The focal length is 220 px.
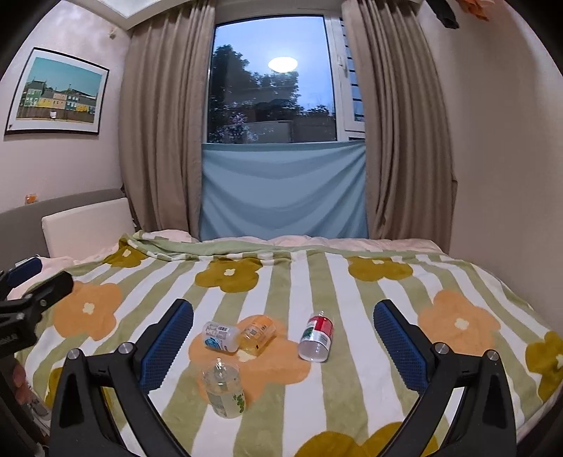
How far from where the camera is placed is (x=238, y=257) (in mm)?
889

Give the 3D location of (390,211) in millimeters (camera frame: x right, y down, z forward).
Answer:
(618, -163, 1118)

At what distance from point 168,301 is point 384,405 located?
651 mm

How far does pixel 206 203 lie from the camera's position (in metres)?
1.345

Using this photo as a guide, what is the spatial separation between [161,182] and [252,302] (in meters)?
0.930

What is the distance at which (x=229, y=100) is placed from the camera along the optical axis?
1.212m

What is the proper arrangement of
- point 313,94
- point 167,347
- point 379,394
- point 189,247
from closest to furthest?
point 167,347
point 379,394
point 189,247
point 313,94

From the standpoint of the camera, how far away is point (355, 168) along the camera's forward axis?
126.7cm

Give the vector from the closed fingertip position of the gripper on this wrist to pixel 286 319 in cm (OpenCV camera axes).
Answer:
(1.3, 17.6, 42.1)

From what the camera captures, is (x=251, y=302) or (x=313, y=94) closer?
(x=251, y=302)

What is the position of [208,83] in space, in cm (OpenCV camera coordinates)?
(-50.7, -108.3, 114.4)

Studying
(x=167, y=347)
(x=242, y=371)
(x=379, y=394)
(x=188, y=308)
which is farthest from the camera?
(x=242, y=371)

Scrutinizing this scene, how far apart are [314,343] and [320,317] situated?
0.082 metres

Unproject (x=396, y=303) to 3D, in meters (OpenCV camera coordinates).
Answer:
(0.330, 0.184, 0.540)

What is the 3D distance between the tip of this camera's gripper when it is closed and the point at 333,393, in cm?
31.3

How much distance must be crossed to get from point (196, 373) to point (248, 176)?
1.156m

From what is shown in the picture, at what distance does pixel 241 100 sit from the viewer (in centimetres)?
121.0

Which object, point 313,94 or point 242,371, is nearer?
point 242,371

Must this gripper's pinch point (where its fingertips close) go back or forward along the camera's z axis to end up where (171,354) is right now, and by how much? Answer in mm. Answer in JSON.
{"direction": "back", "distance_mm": 52}

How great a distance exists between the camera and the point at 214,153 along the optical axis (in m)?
1.261

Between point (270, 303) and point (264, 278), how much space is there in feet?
0.460

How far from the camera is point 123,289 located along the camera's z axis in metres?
0.597

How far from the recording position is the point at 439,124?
3.084 feet

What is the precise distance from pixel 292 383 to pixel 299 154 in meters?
1.212

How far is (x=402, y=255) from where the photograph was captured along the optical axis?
87.8 centimetres

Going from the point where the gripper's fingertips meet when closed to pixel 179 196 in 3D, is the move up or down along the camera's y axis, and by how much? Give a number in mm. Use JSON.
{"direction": "up", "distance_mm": 289}
